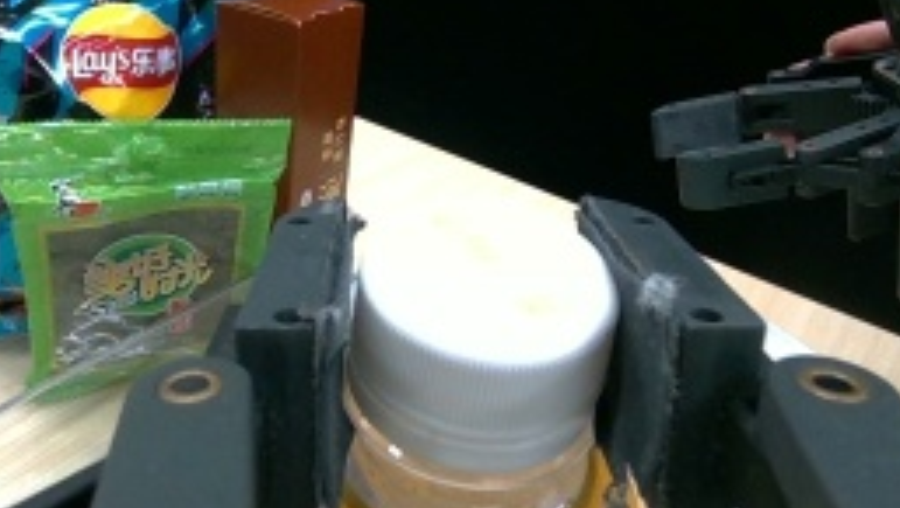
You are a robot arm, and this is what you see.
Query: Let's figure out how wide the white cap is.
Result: 0.027 metres
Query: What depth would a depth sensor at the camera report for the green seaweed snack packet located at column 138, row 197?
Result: 0.307 metres
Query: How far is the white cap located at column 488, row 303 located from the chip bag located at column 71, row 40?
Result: 0.315 metres
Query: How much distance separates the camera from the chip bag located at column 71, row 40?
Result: 0.340 metres
